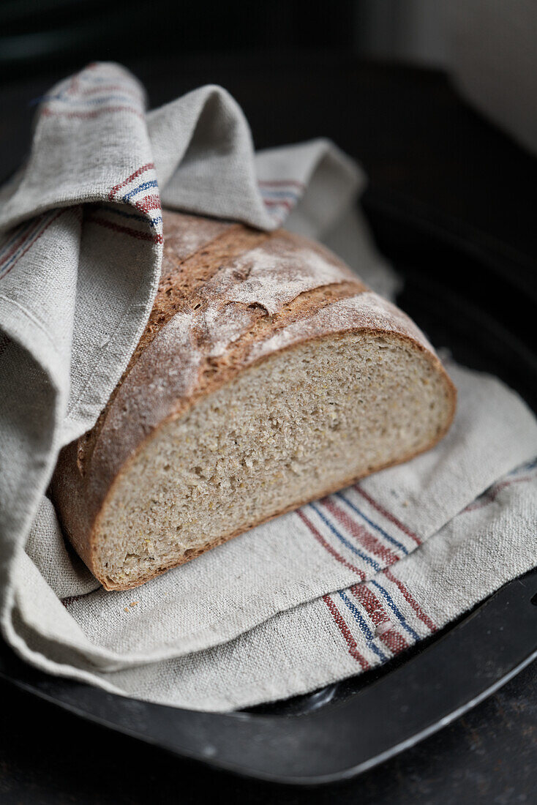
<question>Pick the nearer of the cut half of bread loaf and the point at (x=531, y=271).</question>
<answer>the cut half of bread loaf</answer>
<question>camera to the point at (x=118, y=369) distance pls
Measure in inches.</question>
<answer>19.9in</answer>
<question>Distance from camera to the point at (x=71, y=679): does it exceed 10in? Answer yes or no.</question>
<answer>yes</answer>
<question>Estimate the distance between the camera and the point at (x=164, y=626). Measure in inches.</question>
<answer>20.0in</answer>
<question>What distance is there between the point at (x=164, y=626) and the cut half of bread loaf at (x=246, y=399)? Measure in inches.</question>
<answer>4.2in</answer>
